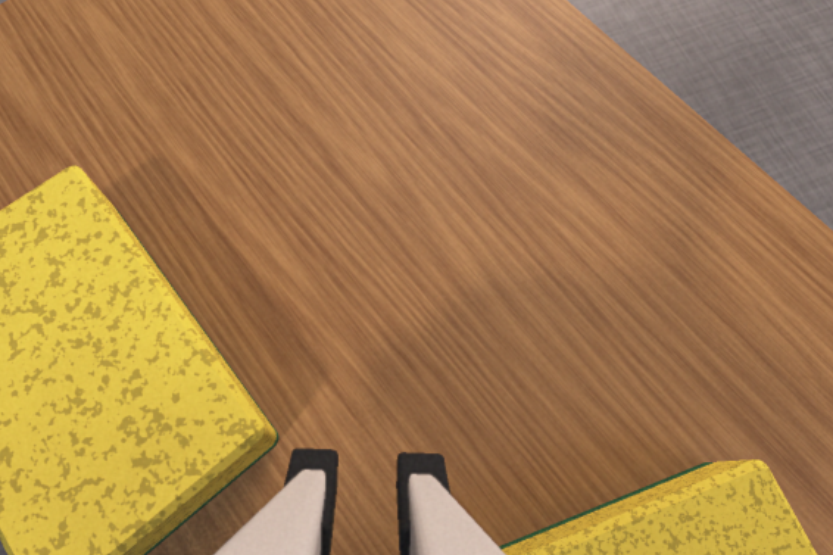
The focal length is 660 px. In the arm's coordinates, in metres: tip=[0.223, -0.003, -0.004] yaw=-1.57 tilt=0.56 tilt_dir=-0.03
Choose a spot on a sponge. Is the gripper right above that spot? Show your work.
Sponge: pixel (72, 383)
Going straight down, the gripper lands at: (363, 472)
Gap right in the picture ~ -0.077 m
Gap up in the picture ~ 0.018 m
Picture right, in the arm's axes = (cos(yaw), sin(yaw)) = (cos(-1.57), sin(-1.57)) = (0.001, -1.000)
Picture up, in the arm's axes = (-sin(yaw), cos(yaw)) = (1.000, 0.001)
Move = gap right * picture right + gap up * picture up = -0.077 * (0.001, -1.000) + 0.018 * (1.000, 0.001) = (0.018, 0.077) m
New position = tip + move = (0.223, -0.003) + (0.018, 0.077) = (0.241, 0.074) m
Length of the move = sqrt(0.018**2 + 0.077**2) = 0.079 m
Lined up (within 0.02 m)? 0.079 >= 0.02, so no
